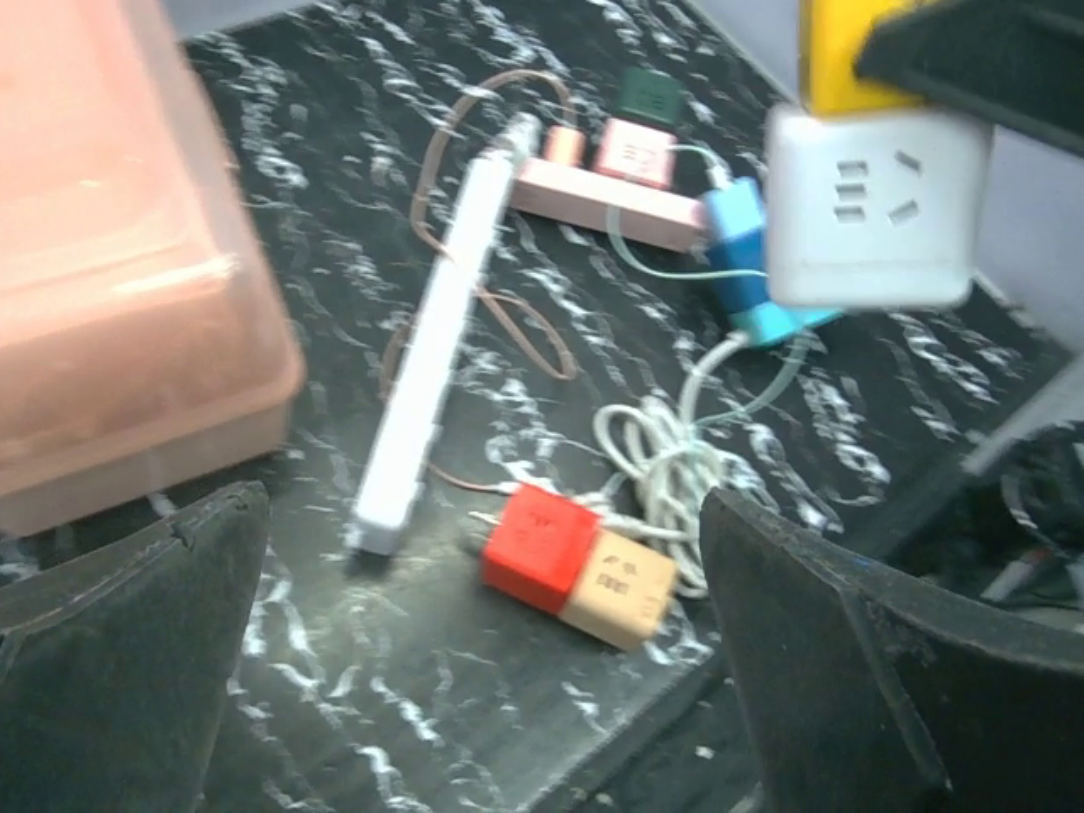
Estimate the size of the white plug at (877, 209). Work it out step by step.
Real size: about 5.5 cm
Edges: (875, 308), (879, 113)
Size in the image = sqrt((879 - 875)^2 + (308 - 113)^2) = 195 px
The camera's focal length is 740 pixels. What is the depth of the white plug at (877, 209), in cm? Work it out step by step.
Distance = focal length * real size / size in the image = 740 * 5.5 / 195 = 20.9 cm
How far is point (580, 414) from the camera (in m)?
0.59
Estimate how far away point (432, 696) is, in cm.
47.5
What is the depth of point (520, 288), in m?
0.63
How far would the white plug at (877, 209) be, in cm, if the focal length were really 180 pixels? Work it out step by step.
Distance = focal length * real size / size in the image = 180 * 5.5 / 195 = 5.1 cm
